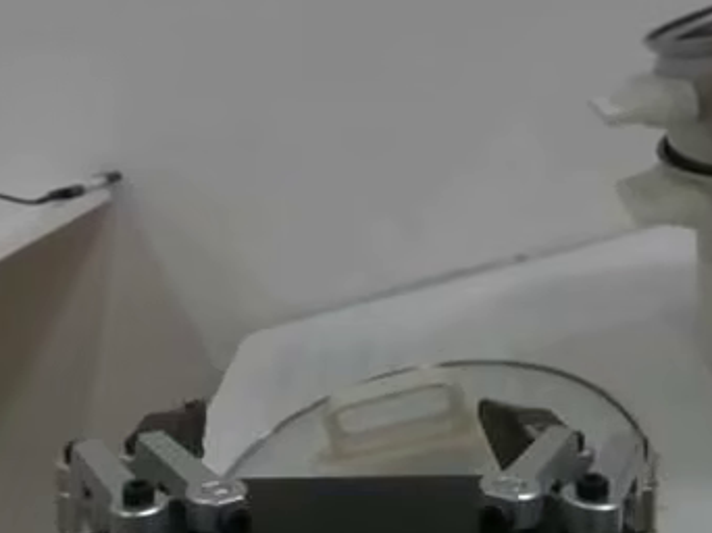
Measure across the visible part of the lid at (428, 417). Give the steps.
Actual span ≈ 25.3 cm
Opposite edges: (285, 420), (628, 414)
Apparent span = √((628 − 285)² + (420 − 414)²) = 343 px
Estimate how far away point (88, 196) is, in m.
0.707
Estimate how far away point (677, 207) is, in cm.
37.7
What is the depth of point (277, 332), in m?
0.757
